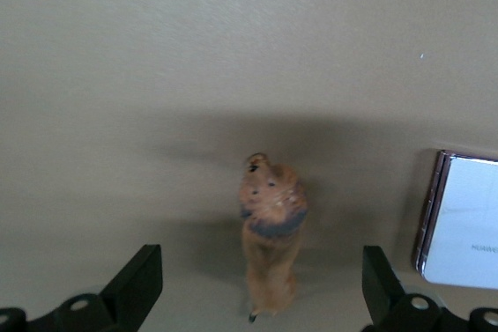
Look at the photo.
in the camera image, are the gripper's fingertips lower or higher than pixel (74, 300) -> higher
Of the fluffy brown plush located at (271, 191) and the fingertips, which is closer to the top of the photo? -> the fluffy brown plush located at (271, 191)
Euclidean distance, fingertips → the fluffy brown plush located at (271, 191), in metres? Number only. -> 0.034
